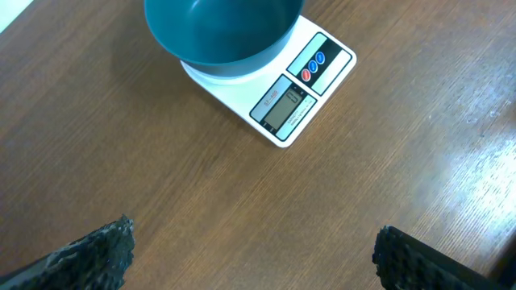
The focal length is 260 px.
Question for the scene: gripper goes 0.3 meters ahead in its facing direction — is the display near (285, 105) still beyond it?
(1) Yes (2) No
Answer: (2)
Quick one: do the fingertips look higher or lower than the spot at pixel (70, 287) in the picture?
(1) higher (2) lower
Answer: (1)
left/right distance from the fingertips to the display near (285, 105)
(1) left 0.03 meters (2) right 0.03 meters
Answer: (2)
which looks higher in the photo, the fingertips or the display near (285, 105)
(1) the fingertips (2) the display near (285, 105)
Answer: (2)
